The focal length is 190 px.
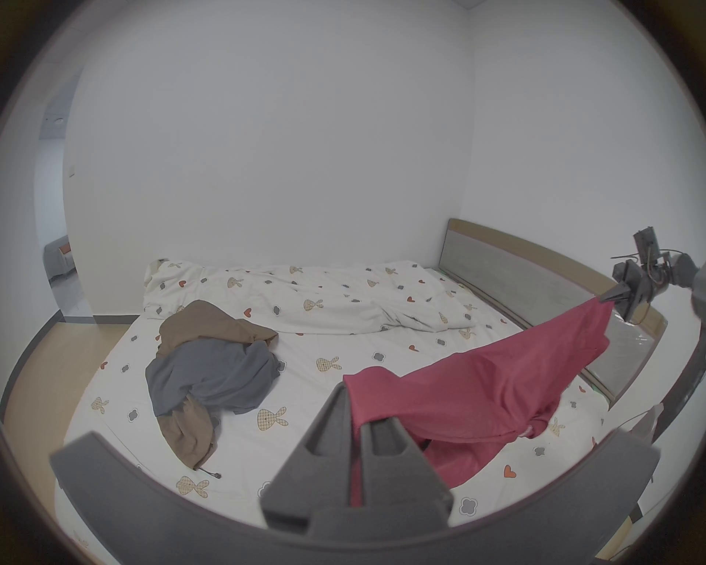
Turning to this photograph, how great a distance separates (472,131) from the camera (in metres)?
1.078

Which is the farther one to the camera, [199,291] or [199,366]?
[199,291]

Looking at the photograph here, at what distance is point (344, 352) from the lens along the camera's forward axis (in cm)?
65.2

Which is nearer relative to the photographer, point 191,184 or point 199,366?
point 199,366

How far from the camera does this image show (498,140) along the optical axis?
0.918 metres

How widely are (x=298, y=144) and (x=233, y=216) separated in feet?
1.749

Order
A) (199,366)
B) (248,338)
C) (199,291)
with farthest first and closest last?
1. (199,291)
2. (248,338)
3. (199,366)

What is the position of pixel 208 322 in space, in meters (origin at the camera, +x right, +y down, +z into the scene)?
(-0.423, 0.114, 0.472)

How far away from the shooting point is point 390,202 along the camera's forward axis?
1169 mm

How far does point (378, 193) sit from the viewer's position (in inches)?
44.07

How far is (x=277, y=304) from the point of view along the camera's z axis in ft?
2.567

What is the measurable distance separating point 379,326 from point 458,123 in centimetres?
153.7

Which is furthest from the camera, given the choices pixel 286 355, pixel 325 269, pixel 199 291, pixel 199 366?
pixel 325 269

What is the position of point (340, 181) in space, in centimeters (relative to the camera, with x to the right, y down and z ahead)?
(-7.0, -59.3, 102.6)

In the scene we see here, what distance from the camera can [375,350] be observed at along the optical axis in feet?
2.195

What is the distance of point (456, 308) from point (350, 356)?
22.34 inches

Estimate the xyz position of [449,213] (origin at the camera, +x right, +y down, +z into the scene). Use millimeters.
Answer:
(758, -547, 1336)

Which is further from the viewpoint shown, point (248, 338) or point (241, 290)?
point (241, 290)

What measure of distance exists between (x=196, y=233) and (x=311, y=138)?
0.841 m

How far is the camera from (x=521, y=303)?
0.836m

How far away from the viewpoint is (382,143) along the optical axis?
3.239ft

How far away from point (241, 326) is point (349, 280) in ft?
2.088

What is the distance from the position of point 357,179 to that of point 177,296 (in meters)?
1.143
